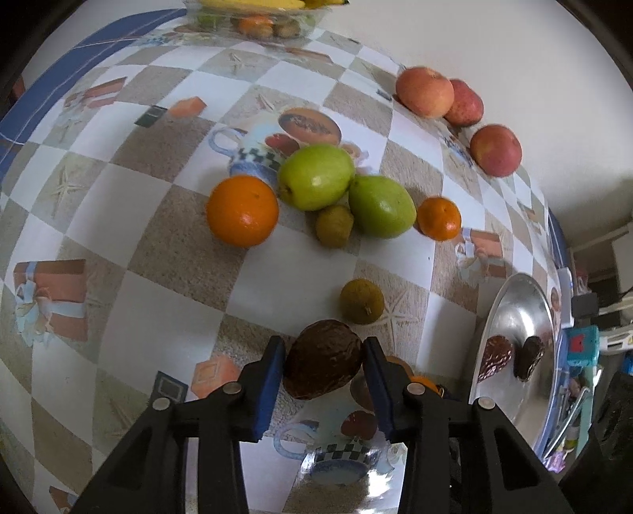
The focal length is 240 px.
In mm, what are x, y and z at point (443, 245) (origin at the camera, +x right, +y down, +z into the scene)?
(107, -28, 191)

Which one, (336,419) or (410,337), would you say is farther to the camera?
(410,337)

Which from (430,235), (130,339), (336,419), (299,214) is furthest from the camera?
(430,235)

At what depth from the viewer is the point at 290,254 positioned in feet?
0.473

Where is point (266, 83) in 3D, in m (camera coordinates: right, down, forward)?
(-0.050, -0.178, 0.165)

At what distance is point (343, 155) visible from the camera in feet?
0.431

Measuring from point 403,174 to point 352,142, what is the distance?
0.170 ft

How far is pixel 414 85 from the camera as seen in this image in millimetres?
193

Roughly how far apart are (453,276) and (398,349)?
0.085 m

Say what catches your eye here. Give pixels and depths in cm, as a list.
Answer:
- dark brown wrinkled fruit (323,370): 10.7 cm

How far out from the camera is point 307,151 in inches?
4.89

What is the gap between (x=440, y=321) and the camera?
17.4 centimetres

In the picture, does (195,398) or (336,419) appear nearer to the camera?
(195,398)

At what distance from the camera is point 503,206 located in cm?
24.6

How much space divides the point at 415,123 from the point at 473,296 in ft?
0.643

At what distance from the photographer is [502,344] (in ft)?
0.534

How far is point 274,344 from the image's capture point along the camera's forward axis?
0.110 metres

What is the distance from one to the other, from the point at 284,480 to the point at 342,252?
15.3 cm
